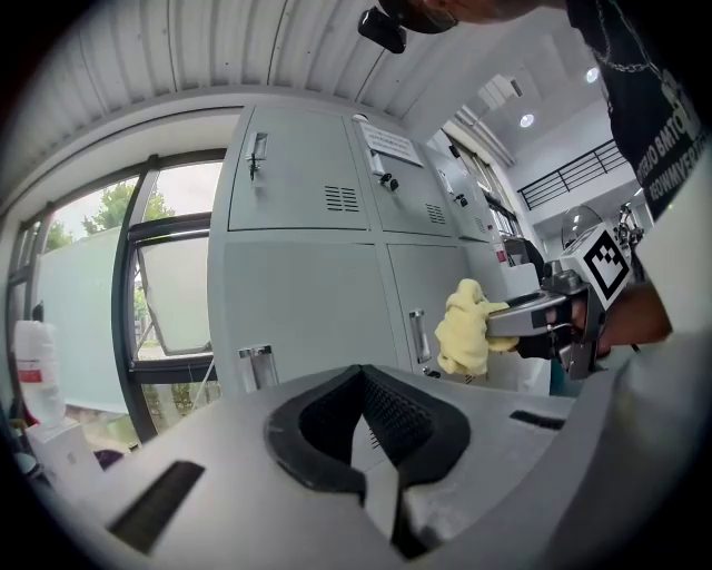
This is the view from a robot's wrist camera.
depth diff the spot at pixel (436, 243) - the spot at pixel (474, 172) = -275.1 cm
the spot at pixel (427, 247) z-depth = 39.8 cm
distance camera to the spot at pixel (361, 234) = 32.5 cm
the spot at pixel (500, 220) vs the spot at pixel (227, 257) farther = the spot at pixel (500, 220)
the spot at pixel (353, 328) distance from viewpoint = 27.2 cm
